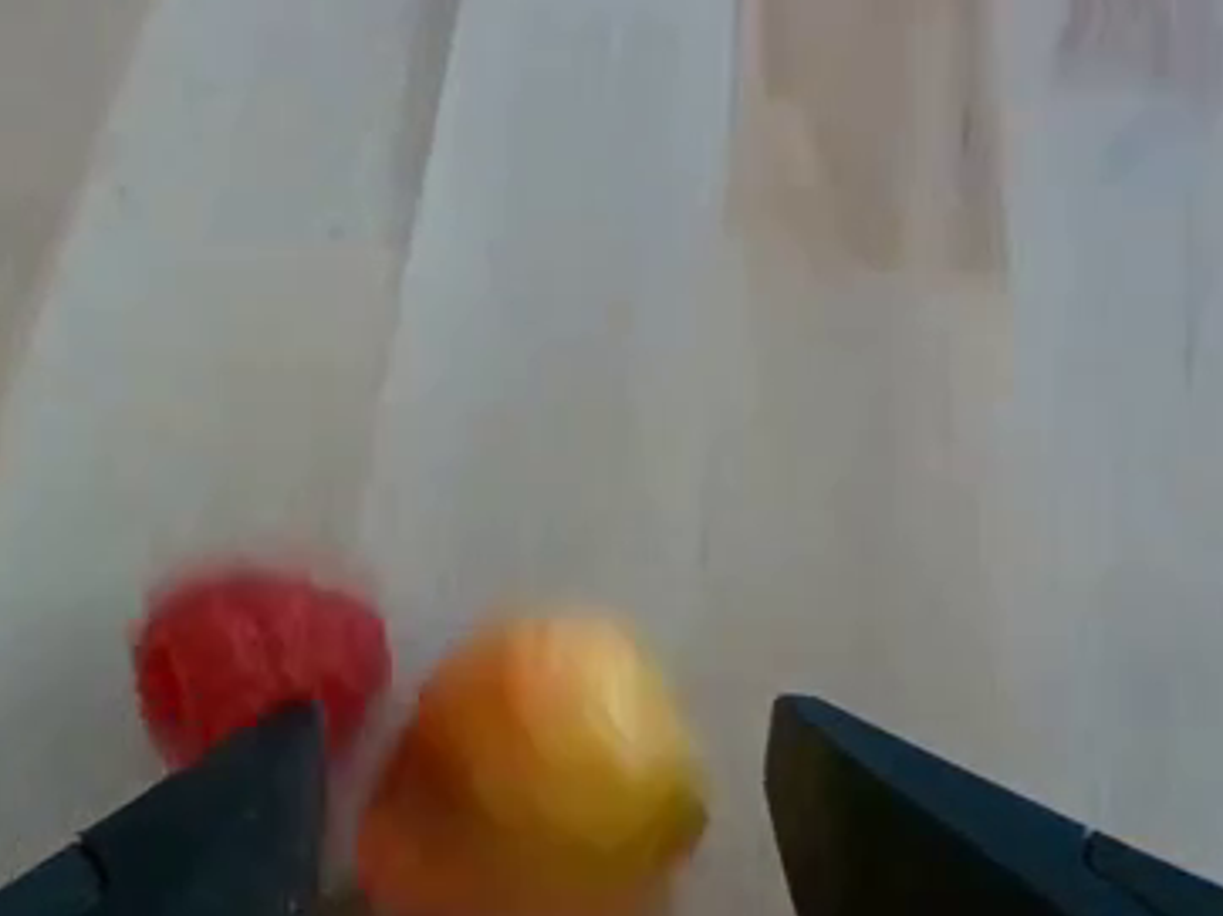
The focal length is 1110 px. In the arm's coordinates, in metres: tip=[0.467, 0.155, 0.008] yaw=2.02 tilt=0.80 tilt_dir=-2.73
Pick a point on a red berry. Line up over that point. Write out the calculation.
Red berry: at (255, 660)
Going straight down, the gripper lands at: (574, 757)
Offset right in the image ≈ -0.031 m
Offset up in the image ≈ 0.008 m
Image right, in the arm's axes = (cos(yaw), sin(yaw)) = (cos(2.02), sin(2.02)) = (-0.434, 0.901)
Image up, in the arm's axes = (-sin(yaw), cos(yaw)) = (-0.901, -0.434)
Move = offset right × image right + offset up × image up = -0.031 × (-0.434, 0.901) + 0.008 × (-0.901, -0.434) = (0.006, -0.031) m
Goal = tip + move = (0.467, 0.155) + (0.006, -0.031) = (0.473, 0.124) m
Distance to move = √(0.006² + (-0.031)²) = 0.032 m
Lined up to begin with (within 0.02 m)? 0.032 ≥ 0.02, so no
